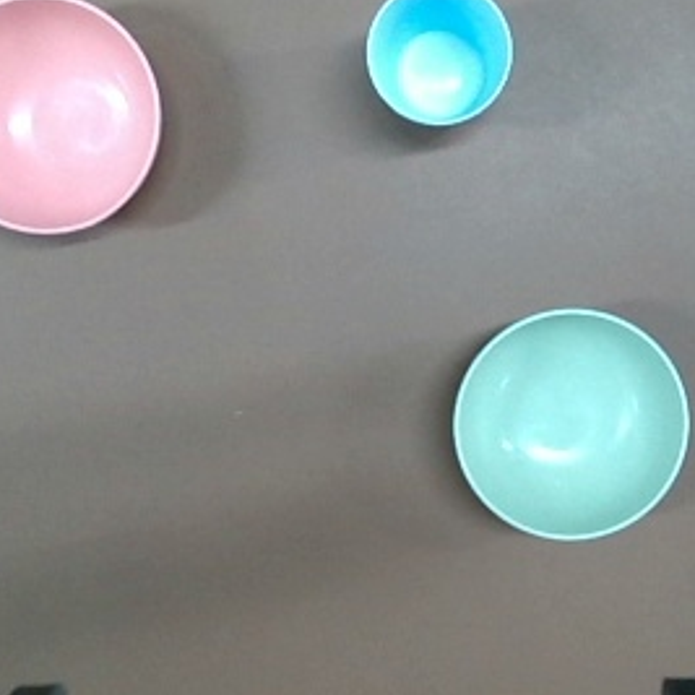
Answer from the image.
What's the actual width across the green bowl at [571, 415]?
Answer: 14.0 cm
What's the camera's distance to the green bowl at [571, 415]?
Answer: 63.3 cm
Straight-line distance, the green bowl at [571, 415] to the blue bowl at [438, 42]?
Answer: 24.4 cm
